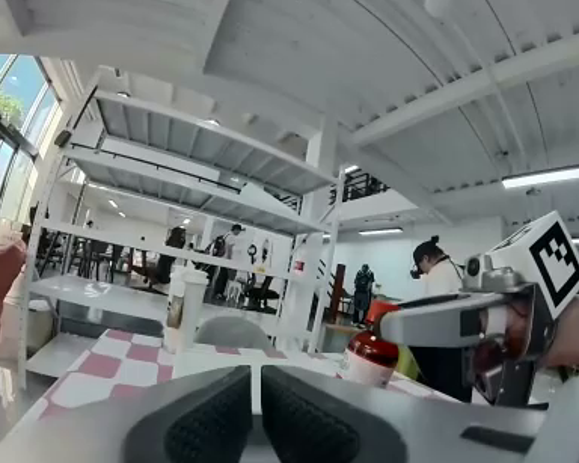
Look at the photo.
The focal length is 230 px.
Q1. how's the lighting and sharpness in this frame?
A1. Brightly lit, somewhat soft and grainy

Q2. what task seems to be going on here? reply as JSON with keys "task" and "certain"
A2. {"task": "handling items on a checkered table with grippers", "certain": false}

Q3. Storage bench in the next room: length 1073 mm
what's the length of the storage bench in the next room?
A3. 1073 mm

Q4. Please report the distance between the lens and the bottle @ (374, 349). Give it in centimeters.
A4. That's 17 cm.

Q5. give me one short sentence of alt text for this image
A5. Wide-angle gripper view of a checkered table beside white metal shelving in a bright workshop with people in the background.

